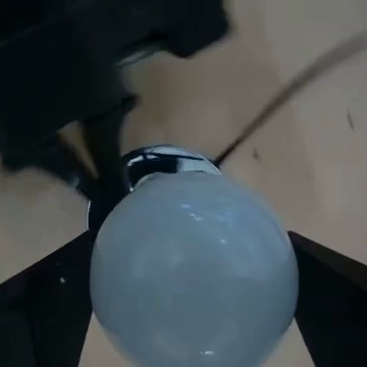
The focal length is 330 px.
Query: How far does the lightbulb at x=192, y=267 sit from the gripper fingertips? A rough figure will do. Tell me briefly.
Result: Straight-line range from the fingertips to the lightbulb at x=192, y=267: 1 inch.
